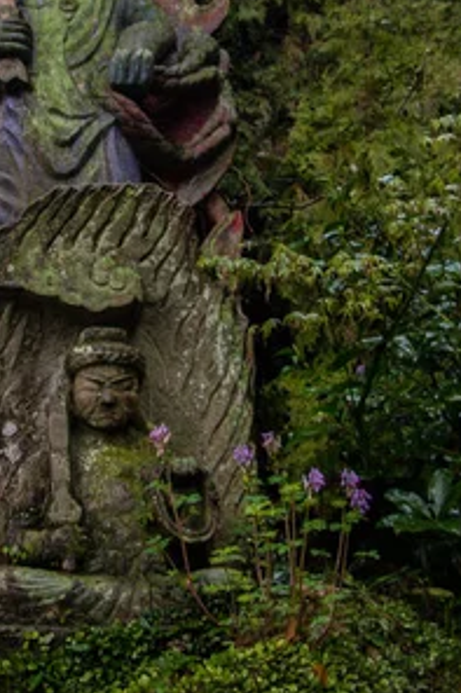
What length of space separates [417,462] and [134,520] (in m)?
0.94

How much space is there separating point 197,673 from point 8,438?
1064 millimetres

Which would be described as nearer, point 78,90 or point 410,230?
point 410,230

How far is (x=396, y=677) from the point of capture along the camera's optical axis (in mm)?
3117

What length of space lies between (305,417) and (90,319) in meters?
1.26

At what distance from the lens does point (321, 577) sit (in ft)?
11.9

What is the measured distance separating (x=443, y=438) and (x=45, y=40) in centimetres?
278

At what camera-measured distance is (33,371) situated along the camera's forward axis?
13.2 ft

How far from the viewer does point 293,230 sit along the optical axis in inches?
261

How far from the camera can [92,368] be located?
13.0 feet

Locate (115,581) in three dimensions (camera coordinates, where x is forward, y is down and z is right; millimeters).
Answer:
(3615, 627, -310)

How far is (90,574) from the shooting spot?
368cm

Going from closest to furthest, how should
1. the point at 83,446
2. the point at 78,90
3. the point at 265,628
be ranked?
the point at 265,628
the point at 83,446
the point at 78,90

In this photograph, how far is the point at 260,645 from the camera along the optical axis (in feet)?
10.5

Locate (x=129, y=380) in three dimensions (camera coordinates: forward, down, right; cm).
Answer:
(401, 10, -30)

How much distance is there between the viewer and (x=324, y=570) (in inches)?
159

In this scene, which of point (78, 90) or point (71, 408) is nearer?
point (71, 408)

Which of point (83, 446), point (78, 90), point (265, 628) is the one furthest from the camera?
point (78, 90)

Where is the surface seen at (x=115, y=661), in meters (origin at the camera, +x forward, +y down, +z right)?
(3.44, 0.79, -0.29)

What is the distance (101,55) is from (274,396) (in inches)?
67.0

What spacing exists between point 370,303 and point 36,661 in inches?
57.5

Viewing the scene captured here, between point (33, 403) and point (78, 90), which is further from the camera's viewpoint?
point (78, 90)

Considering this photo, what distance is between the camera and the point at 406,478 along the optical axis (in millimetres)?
4131
